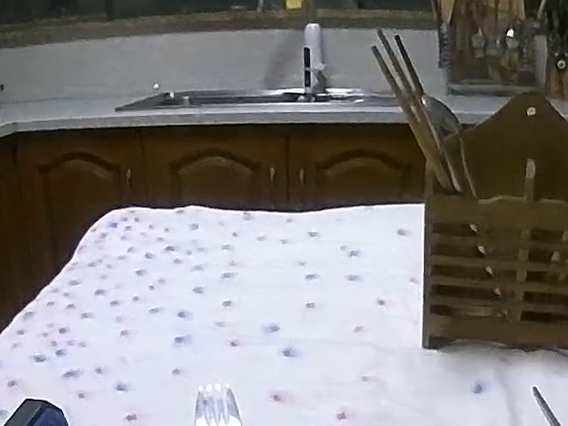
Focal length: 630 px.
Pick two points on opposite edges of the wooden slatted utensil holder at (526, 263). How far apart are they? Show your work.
Actual size ~ 19.2 cm
Edge pixels: (524, 348), (532, 95)
Apparent size = sqrt((532 - 524)**2 + (348 - 95)**2) = 253 px
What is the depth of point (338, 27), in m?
1.911
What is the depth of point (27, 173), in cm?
148.8
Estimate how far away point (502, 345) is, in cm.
44.9
